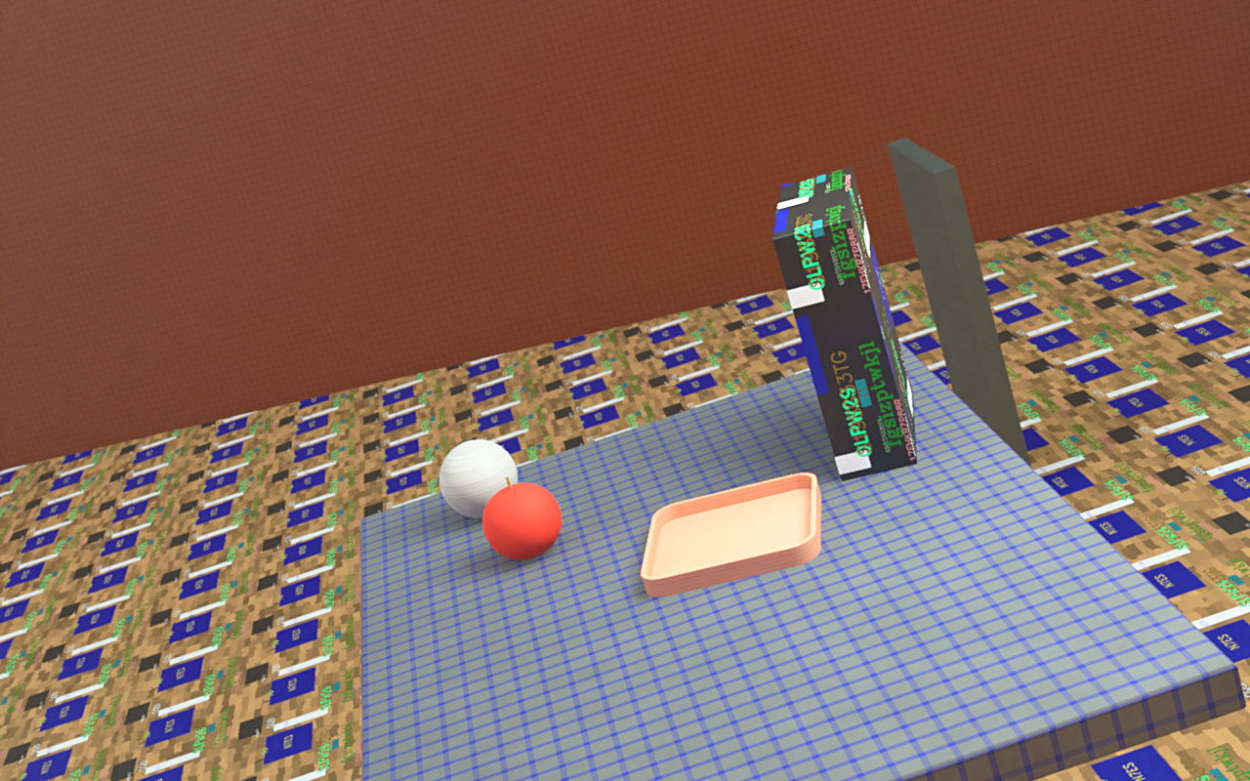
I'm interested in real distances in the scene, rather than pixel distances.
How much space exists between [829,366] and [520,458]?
2374 mm

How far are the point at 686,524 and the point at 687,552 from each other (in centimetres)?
5.4

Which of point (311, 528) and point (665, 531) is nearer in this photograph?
point (665, 531)

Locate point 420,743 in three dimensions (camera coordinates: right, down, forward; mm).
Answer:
(-137, 237, 1334)

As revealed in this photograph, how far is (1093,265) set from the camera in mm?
3914

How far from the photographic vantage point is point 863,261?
4.906ft

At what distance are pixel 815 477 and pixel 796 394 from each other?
243mm

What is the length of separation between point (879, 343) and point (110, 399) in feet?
11.854

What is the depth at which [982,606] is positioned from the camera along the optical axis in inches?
50.26

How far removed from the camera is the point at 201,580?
12.275ft

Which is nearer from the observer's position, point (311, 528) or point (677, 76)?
point (311, 528)

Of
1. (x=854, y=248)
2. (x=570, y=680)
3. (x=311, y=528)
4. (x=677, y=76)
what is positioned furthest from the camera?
(x=677, y=76)

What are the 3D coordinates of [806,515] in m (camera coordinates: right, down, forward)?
(0.136, 0.094, 1.492)

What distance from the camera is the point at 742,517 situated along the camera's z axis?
152.5 cm

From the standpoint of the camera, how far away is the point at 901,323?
12.885 ft

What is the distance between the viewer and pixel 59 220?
15.301 ft

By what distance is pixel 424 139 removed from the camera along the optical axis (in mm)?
4425
